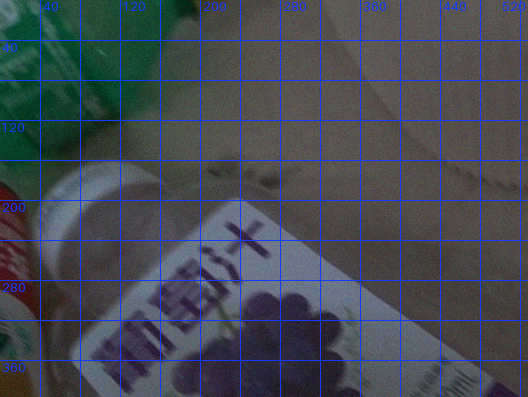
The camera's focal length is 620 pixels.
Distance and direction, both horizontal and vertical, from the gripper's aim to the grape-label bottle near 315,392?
0.6 cm to the left and 2.0 cm down
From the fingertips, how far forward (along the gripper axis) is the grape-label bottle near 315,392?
1.9 cm
